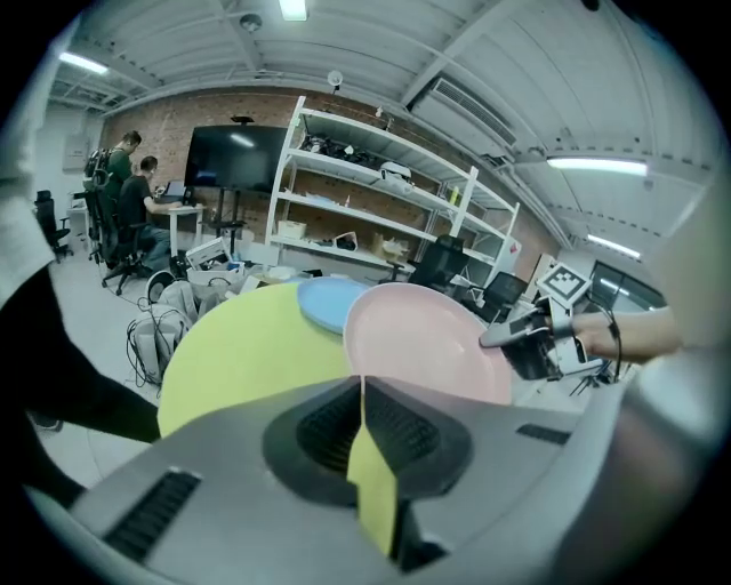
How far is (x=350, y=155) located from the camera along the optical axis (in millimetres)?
1340

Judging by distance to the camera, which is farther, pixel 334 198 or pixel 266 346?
pixel 334 198

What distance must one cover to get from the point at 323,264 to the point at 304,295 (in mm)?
2028

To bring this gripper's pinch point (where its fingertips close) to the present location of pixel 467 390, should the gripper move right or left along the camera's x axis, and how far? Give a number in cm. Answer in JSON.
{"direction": "right", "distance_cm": 14.1}

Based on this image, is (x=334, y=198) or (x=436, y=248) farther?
(x=334, y=198)

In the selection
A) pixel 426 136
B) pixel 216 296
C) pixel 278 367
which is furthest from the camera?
pixel 426 136

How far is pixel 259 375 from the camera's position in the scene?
0.609 feet

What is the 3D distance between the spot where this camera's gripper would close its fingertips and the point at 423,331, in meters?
0.18

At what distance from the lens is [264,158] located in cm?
133.7

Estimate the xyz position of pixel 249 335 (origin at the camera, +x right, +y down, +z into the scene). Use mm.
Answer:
(-177, 67, 238)

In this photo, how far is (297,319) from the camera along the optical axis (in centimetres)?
31.1

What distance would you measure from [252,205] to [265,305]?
2261mm

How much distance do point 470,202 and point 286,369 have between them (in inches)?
125.61

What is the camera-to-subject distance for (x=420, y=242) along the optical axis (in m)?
2.46

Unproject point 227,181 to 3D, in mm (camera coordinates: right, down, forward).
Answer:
(-1413, -1170, 1344)

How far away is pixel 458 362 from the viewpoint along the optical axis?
0.24 m

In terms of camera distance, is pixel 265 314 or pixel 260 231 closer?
pixel 265 314

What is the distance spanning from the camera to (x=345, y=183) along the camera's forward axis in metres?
1.98

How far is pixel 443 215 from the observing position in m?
2.26

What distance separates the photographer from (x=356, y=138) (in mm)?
1520

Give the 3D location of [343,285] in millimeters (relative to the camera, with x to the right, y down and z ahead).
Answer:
(-57, -21, 498)

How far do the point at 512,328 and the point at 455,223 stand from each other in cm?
197.6

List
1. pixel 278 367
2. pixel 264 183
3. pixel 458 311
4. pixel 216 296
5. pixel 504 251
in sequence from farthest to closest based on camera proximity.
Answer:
1. pixel 504 251
2. pixel 264 183
3. pixel 216 296
4. pixel 458 311
5. pixel 278 367

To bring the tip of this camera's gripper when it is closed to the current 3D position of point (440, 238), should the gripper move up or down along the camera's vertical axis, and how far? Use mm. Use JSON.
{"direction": "up", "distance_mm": 644}

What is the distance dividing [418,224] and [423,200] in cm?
53.7

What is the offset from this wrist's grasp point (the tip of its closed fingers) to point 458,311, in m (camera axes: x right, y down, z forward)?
(0.165, -0.019, 0.177)

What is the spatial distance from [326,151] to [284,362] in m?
1.79
